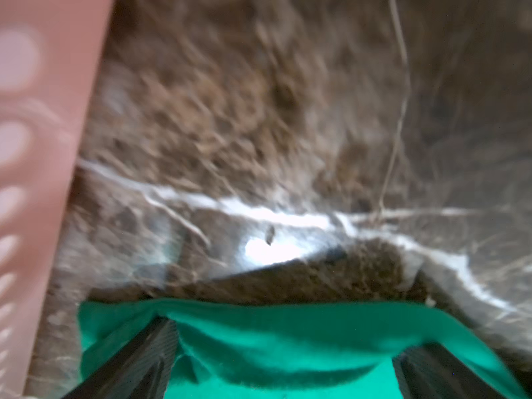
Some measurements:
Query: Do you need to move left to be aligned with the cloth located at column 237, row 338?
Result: yep
